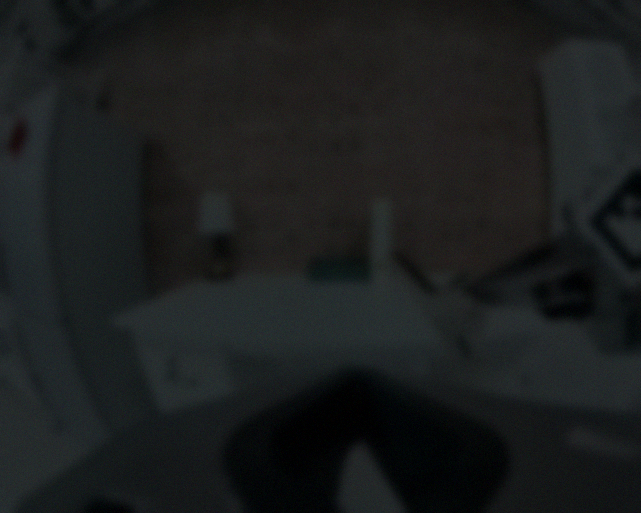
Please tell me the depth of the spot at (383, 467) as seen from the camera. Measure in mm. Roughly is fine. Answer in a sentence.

The spot at (383, 467) sits about 81 millimetres away.

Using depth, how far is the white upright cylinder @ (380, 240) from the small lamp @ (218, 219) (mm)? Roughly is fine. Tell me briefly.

About 677 millimetres.

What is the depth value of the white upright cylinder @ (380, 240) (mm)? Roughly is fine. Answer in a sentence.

I'd estimate 800 millimetres.

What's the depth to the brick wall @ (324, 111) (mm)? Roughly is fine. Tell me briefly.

Maybe 989 millimetres.

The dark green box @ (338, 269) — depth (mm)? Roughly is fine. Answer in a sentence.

That's 934 millimetres.

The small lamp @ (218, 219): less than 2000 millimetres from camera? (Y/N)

Y

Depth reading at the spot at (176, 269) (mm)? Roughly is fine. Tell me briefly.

Maybe 1187 millimetres.

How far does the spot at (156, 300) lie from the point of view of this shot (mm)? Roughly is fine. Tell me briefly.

756 millimetres or so.

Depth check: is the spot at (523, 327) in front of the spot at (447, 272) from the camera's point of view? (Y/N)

Y

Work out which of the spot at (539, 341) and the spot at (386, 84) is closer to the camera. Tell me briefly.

the spot at (539, 341)

